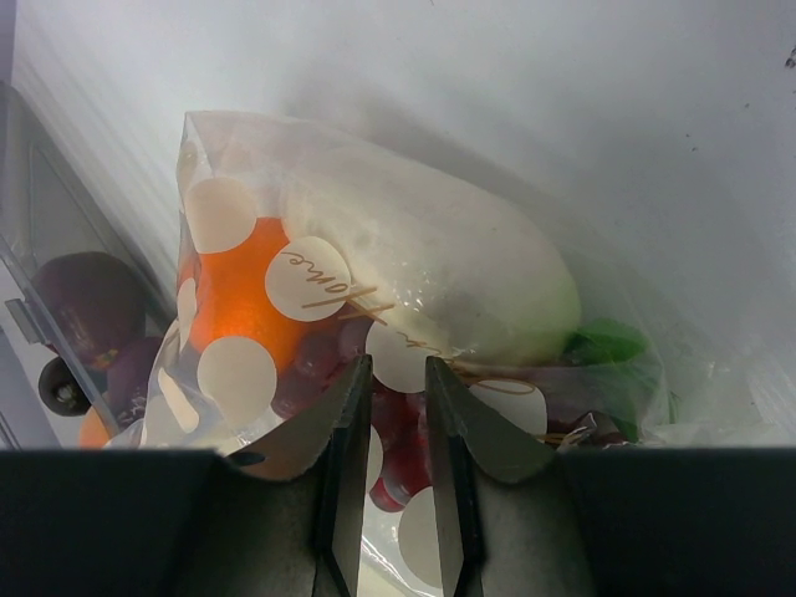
To line the gripper up with the orange seen at (233, 305), it needs to move 5.3 cm left.
Moving straight along its axis, the tool tip reaches the level of the orange seen at (233, 305) after 2.0 cm.
